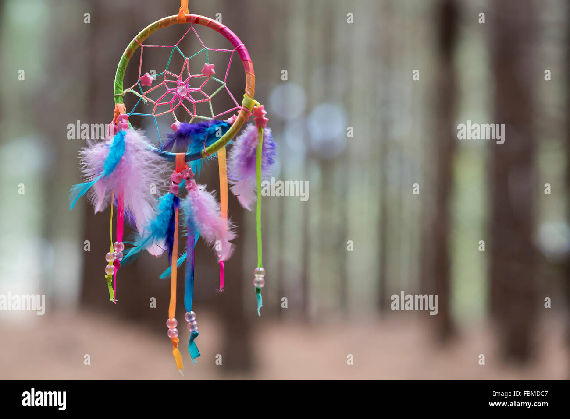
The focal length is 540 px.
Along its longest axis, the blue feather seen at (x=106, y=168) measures seven centimetres.
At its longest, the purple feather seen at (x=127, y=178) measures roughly nine centimetres.
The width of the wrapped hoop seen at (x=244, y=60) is eleven centimetres.
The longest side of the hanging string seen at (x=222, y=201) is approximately eleven centimetres.
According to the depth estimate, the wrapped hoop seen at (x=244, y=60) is forty centimetres from the camera.
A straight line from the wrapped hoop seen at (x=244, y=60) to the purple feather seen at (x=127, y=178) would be thirteen centimetres long.
